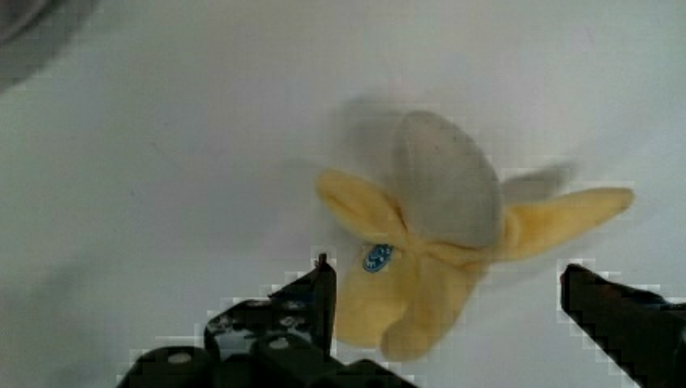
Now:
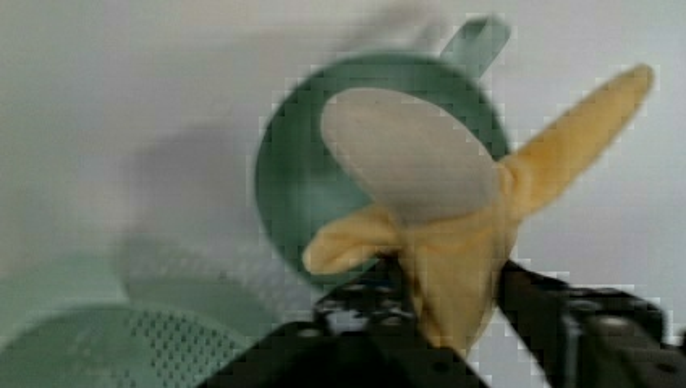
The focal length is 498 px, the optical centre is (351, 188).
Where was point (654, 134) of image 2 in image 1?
out of view
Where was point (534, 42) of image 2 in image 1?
out of view
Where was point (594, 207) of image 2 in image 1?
out of view
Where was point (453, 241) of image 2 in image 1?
moved
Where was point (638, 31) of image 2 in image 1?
out of view
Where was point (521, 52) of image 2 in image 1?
out of view
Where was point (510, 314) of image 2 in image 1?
on the gripper
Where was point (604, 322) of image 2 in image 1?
on the gripper
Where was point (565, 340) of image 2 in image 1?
on the gripper
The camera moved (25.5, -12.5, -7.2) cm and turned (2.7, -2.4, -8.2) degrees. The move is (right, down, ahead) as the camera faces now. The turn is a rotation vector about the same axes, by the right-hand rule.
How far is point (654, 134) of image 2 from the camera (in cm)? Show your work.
In image 1: out of view, so can't triangulate
Estimated depth: about 30.2 cm
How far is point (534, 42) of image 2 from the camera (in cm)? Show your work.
In image 1: out of view, so can't triangulate
Estimated depth: about 31.9 cm
